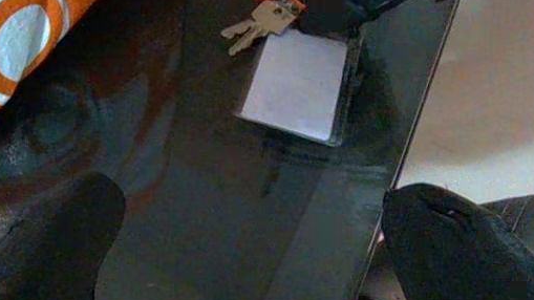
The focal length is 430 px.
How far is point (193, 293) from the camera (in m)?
0.215
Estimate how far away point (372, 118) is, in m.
0.267
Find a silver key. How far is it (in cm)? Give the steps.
Location: (274, 16)
Edges: (233, 45), (288, 5)
Size in the image = √((288 - 233)² + (45 - 5)²) = 68 px
Real size ≈ 4.3 cm
Distance from the camera = focal length · real size / size in the image = 430 · 4.3 / 68 = 27.2 cm
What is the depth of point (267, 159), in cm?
25.1
